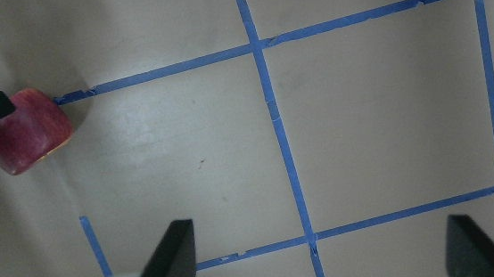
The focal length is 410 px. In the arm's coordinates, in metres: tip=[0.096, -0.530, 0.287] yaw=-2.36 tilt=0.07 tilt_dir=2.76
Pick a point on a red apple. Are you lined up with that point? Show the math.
Red apple: at (38, 128)
Going straight down, the gripper lands at: (290, 83)
Gap right in the picture: about -0.238 m
Gap up in the picture: about -0.026 m
Picture right, in the arm's axes = (cos(yaw), sin(yaw)) = (cos(-2.36), sin(-2.36)) = (-0.710, -0.704)
Picture up, in the arm's axes = (-sin(yaw), cos(yaw)) = (0.704, -0.710)
Move = gap right * picture right + gap up * picture up = -0.238 * (-0.710, -0.704) + (-0.026) * (0.704, -0.710) = (0.151, 0.186) m
Target = tip + move = (0.096, -0.530) + (0.151, 0.186) = (0.247, -0.344) m
Length of the move = sqrt(0.151^2 + 0.186^2) = 0.240 m
Lined up (within 0.02 m)? 0.240 >= 0.02, so no
